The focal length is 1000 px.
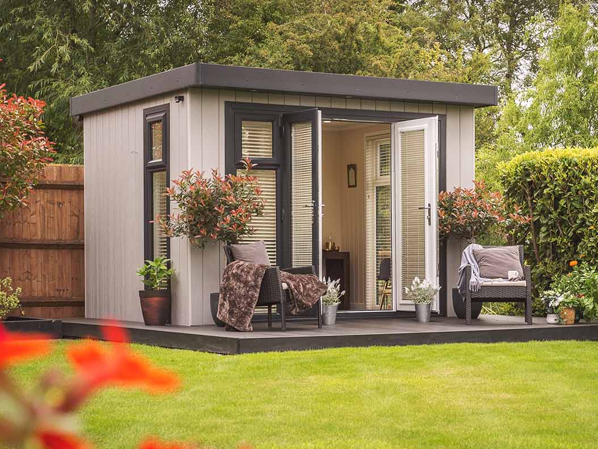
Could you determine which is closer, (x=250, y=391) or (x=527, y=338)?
(x=250, y=391)

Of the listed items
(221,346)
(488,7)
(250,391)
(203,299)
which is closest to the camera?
(250,391)

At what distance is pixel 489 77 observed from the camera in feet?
78.6

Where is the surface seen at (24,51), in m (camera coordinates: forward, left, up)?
(19.24, 5.13, 3.24)

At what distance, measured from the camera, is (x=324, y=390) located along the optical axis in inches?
243

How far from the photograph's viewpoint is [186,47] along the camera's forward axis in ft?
63.5

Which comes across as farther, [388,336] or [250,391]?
[388,336]

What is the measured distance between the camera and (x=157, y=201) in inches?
417

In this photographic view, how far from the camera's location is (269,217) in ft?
33.6

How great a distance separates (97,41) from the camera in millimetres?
19458

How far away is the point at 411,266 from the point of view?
10829 millimetres

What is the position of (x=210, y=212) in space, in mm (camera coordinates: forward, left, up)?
(9482, 827, 111)

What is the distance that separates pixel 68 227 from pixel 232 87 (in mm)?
3291

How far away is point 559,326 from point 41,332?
5.23 m

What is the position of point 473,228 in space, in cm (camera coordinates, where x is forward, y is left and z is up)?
(1055, -186, -4)

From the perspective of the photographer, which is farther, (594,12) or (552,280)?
(594,12)

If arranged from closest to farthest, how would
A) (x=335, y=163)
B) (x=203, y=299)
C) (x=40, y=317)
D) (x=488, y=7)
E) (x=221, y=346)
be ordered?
(x=221, y=346) < (x=203, y=299) < (x=40, y=317) < (x=335, y=163) < (x=488, y=7)

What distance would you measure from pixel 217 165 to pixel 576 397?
5106mm

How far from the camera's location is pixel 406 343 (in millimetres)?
8896

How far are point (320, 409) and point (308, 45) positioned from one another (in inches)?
545

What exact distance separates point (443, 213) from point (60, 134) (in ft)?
36.9

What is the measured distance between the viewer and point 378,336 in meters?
8.82

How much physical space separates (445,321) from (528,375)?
3.66 m
